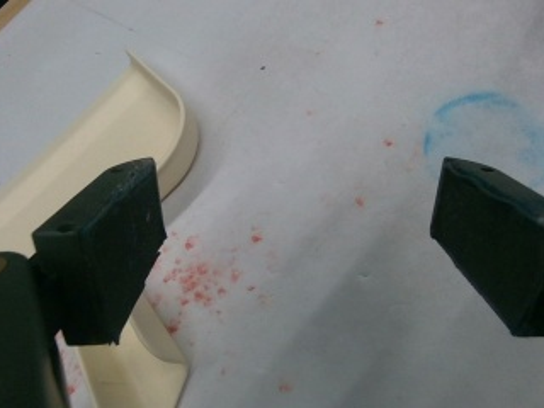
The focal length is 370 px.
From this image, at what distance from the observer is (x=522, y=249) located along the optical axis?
7.0 cm

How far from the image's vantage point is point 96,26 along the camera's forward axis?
27.9cm

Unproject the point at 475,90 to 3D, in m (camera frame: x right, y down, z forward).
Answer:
(0.085, -0.047, 0.152)

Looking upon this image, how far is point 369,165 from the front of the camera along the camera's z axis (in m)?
0.155

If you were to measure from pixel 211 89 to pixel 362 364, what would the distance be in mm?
159

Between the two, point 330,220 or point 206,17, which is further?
point 206,17

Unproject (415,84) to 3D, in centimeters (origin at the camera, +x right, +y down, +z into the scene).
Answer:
(6.4, -5.4, 16.3)

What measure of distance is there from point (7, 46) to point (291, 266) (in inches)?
12.86

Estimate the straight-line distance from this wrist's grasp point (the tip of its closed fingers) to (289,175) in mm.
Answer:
59

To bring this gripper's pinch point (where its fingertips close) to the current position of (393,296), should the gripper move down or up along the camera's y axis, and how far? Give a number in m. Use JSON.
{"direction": "down", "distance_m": 0.038}

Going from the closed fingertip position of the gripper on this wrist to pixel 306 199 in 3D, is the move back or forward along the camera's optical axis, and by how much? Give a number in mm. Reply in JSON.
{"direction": "forward", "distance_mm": 51}

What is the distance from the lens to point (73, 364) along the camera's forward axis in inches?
6.39

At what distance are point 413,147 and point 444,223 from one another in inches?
2.58

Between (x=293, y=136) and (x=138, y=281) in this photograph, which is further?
(x=293, y=136)

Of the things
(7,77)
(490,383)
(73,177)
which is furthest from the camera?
(7,77)

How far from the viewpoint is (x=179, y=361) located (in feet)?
0.470

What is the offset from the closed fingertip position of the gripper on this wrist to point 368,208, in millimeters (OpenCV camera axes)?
(32, 6, 40)

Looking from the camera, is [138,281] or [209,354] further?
[209,354]

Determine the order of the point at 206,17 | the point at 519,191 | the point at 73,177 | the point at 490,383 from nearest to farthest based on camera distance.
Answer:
the point at 519,191, the point at 490,383, the point at 73,177, the point at 206,17

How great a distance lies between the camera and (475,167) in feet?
0.290

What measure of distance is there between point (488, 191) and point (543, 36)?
120 mm

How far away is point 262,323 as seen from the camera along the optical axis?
5.62 inches

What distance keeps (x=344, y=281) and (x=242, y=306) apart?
4.2cm

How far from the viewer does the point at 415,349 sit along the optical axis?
0.122m

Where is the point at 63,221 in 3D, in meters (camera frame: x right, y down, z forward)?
(-0.041, 0.004, 0.074)

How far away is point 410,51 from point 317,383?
0.490 feet

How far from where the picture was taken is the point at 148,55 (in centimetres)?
24.1
